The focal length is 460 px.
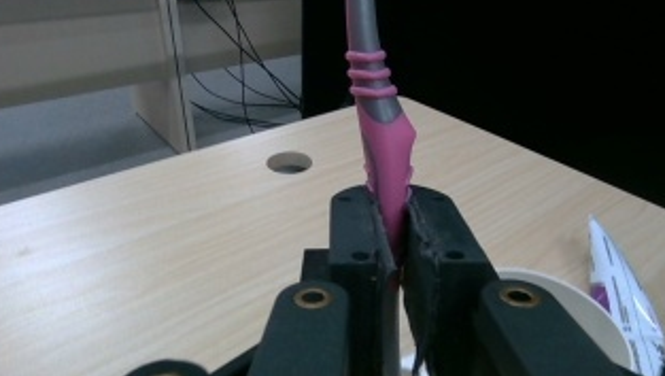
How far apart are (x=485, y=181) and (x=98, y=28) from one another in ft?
4.498

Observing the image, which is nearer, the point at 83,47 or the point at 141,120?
the point at 83,47

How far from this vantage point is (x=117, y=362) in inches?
11.28

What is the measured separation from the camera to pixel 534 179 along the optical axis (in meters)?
0.495

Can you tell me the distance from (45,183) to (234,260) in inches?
64.24

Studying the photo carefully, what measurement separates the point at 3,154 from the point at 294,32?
1.245m

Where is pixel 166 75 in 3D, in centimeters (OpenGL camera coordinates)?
(-57.1, 39.0, -162.2)

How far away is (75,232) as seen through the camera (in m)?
0.393

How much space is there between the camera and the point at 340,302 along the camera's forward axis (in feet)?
0.227

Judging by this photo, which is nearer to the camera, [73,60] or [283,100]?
[73,60]

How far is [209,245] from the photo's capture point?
1.262 ft

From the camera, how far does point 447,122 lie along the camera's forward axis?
2.027 ft

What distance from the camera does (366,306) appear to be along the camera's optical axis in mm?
76

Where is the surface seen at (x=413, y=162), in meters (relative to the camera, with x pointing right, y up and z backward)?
(0.092, 0.029, -0.518)

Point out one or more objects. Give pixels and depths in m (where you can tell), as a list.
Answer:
- white toothpaste tube (629, 296): 0.307 m
- white cup (585, 313)

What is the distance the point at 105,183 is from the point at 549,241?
42.2cm

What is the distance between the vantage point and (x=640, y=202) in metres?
0.459

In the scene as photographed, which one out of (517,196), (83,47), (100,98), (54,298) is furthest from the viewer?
(100,98)
